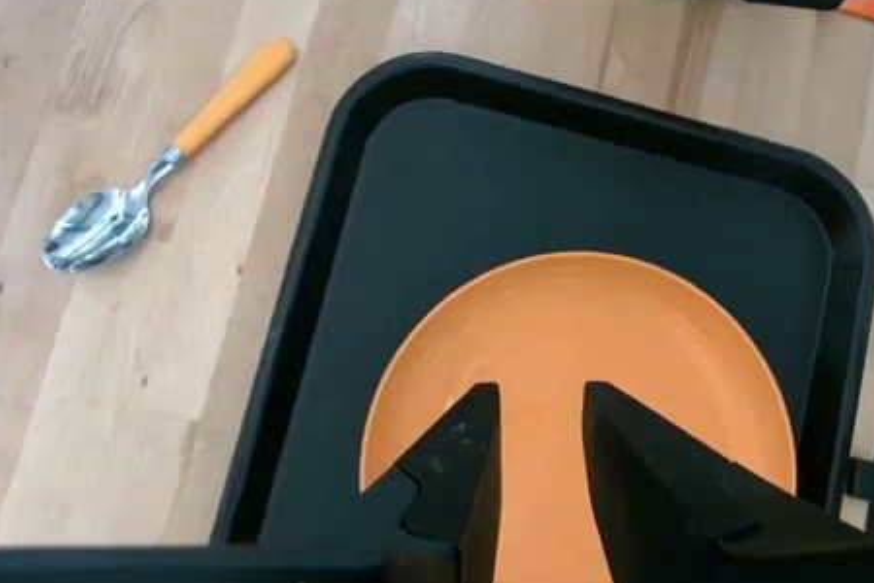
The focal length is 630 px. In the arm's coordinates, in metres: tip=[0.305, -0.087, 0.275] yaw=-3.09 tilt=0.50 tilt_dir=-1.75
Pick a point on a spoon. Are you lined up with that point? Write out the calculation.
Spoon: at (98, 228)
Going straight down, the gripper lands at: (457, 393)
Offset right in the picture ≈ -0.207 m
Offset up in the picture ≈ 0.096 m
Picture right, in the arm's axes = (cos(yaw), sin(yaw)) = (cos(-3.09), sin(-3.09)) = (-0.999, -0.052)
Picture up, in the arm's axes = (-sin(yaw), cos(yaw)) = (0.052, -0.999)
Move = offset right × picture right + offset up × picture up = -0.207 × (-0.999, -0.052) + 0.096 × (0.052, -0.999) = (0.212, -0.085) m
Goal = tip + move = (0.305, -0.087) + (0.212, -0.085) = (0.517, -0.172) m
Distance to move = √(0.212² + (-0.085)²) = 0.228 m
Lined up (within 0.02 m)? 0.228 ≥ 0.02, so no
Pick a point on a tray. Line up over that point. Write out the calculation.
Tray: at (492, 166)
Going straight down, the gripper lands at: (457, 393)
Offset right in the picture ≈ 0.022 m
Offset up in the picture ≈ 0.143 m
Picture right, in the arm's axes = (cos(yaw), sin(yaw)) = (cos(-3.09), sin(-3.09)) = (-0.999, -0.052)
Picture up, in the arm's axes = (-sin(yaw), cos(yaw)) = (0.052, -0.999)
Move = offset right × picture right + offset up × picture up = 0.022 × (-0.999, -0.052) + 0.143 × (0.052, -0.999) = (-0.015, -0.144) m
Goal = tip + move = (0.305, -0.087) + (-0.015, -0.144) = (0.290, -0.231) m
Distance to move = √((-0.015)² + (-0.144)²) = 0.145 m
Lined up before the move (within 0.02 m)? 0.145 ≥ 0.02, so no
